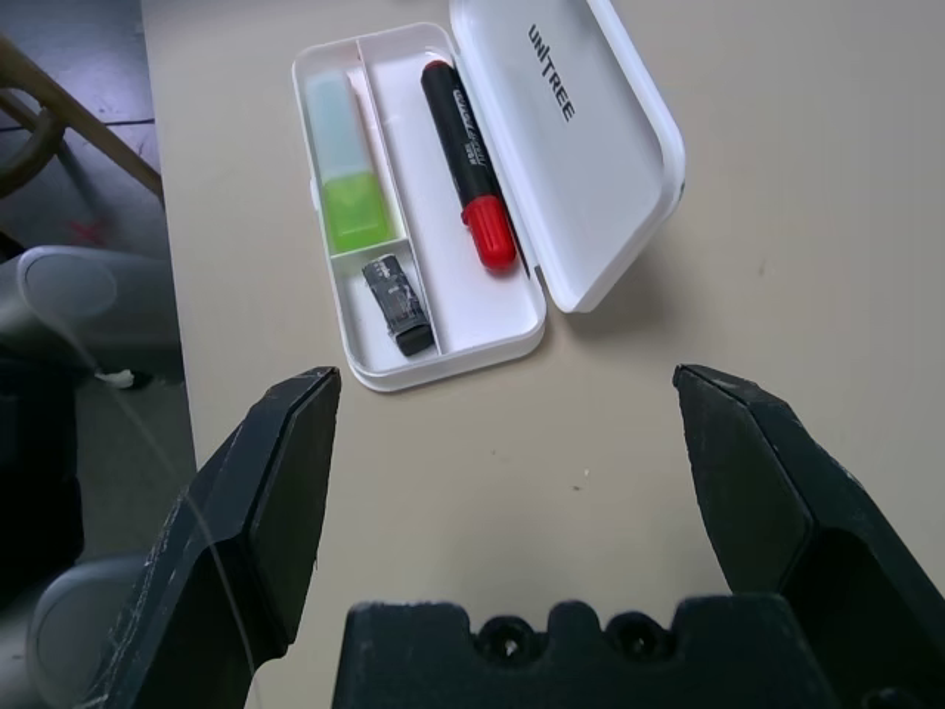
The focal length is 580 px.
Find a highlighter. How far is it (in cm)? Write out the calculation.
Position in the image: (352, 198)
Edge pixels: (317, 167), (370, 153)
Span in the image = sqrt((370 - 317)^2 + (167 - 153)^2) = 55 px
Physical span: about 2.6 cm
Distance from the camera = focal length * physical span / span in the image = 580 * 2.6 / 55 = 27.4 cm
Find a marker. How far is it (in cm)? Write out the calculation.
Position in the image: (474, 176)
Edge pixels: (451, 171), (489, 159)
Span in the image = sqrt((489 - 451)^2 + (171 - 159)^2) = 40 px
Physical span: about 1.9 cm
Distance from the camera = focal length * physical span / span in the image = 580 * 1.9 / 40 = 27.6 cm
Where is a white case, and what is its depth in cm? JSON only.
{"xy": [592, 180], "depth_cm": 21.6}
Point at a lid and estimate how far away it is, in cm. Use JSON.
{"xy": [582, 133], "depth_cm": 22.0}
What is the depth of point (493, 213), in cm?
25.9
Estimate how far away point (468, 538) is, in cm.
21.8
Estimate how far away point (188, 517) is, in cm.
7.8
